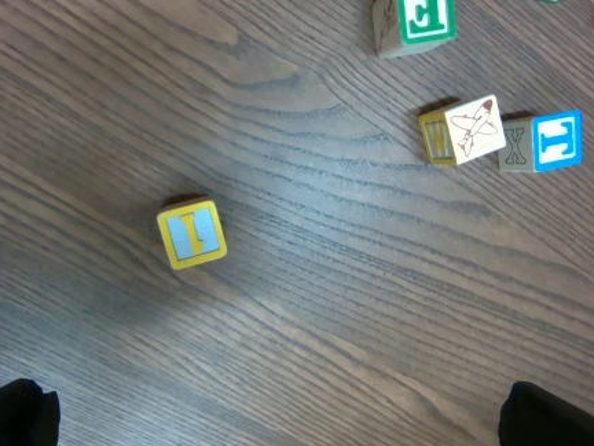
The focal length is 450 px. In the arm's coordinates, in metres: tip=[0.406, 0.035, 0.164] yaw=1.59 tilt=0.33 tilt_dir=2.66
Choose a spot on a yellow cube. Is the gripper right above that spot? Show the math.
Yellow cube: pixel (191, 233)
Going straight down, the gripper lands at: (214, 258)
Error right in the image ≈ -0.014 m
Error up in the image ≈ 0.018 m
Image right, in the arm's axes = (cos(yaw), sin(yaw)) = (cos(1.59), sin(1.59)) = (-0.019, 1.000)
Image up, in the arm's axes = (-sin(yaw), cos(yaw)) = (-1.000, -0.019)
Move = error right × image right + error up × image up = -0.014 × (-0.019, 1.000) + 0.018 × (-1.000, -0.019) = (-0.018, -0.014) m
New position = tip + move = (0.406, 0.035) + (-0.018, -0.014) = (0.388, 0.021) m
Length of the move = √((-0.018)² + (-0.014)²) = 0.023 m
Lined up (within 0.02 m)? 0.023 ≥ 0.02, so no
